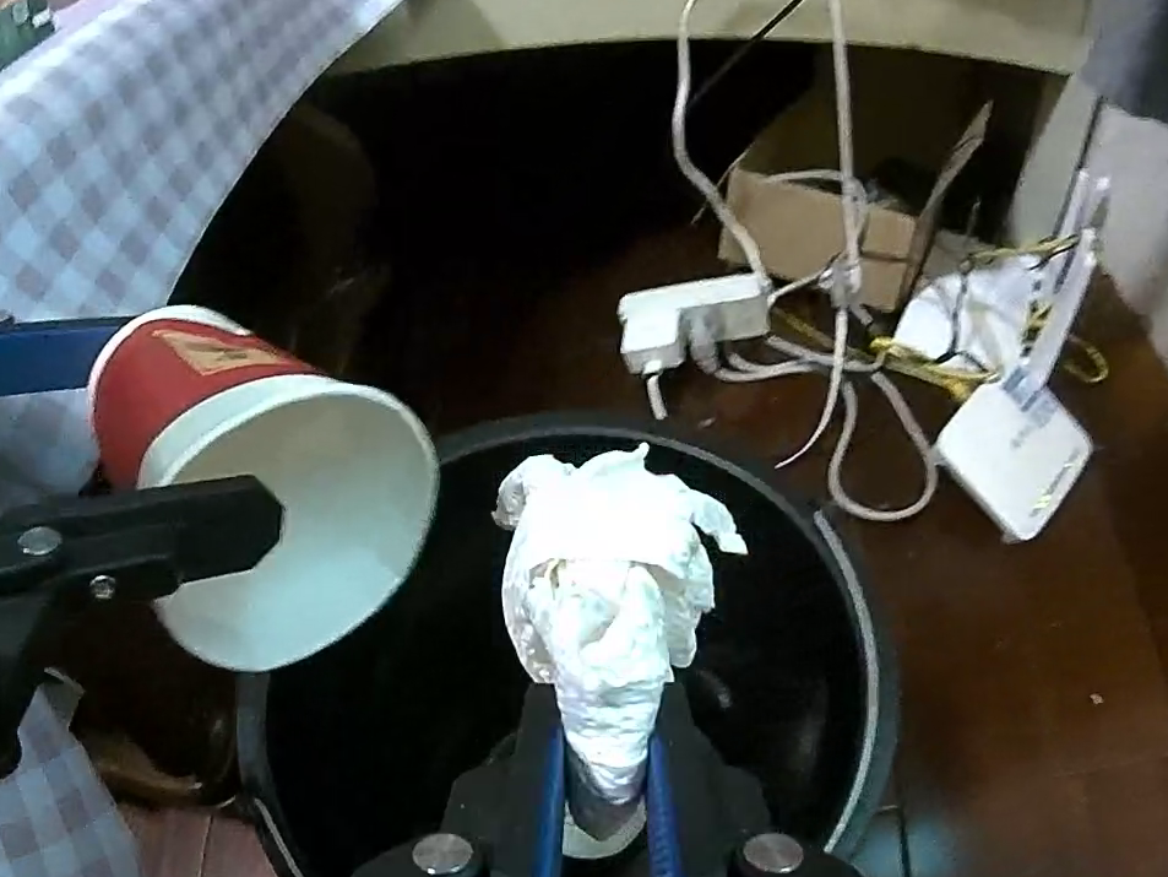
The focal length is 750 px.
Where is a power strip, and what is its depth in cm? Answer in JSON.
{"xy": [727, 306], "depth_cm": 64.4}
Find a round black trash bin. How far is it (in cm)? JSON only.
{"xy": [374, 726], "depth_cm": 34.8}
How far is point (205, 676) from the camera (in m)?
0.420
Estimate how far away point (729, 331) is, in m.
0.657
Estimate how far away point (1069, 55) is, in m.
0.524
